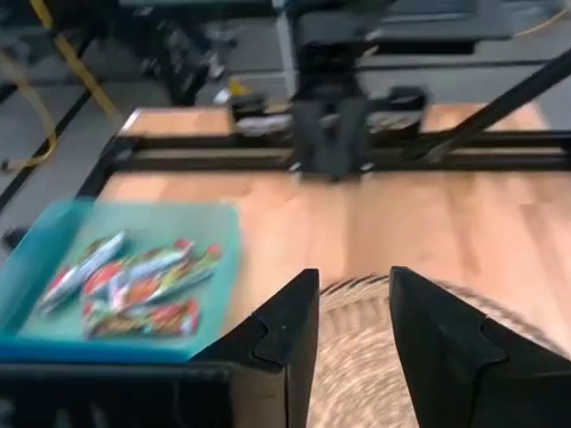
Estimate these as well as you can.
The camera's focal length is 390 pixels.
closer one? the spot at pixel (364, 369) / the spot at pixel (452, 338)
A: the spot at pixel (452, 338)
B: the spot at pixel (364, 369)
A
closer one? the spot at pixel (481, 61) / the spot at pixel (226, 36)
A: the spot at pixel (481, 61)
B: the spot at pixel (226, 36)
A
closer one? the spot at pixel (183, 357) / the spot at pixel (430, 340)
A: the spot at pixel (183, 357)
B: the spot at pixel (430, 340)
B
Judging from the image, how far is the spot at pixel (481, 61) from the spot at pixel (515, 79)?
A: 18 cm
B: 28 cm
B
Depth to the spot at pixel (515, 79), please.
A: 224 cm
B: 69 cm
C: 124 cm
A
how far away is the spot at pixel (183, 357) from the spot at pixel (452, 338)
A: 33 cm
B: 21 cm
A
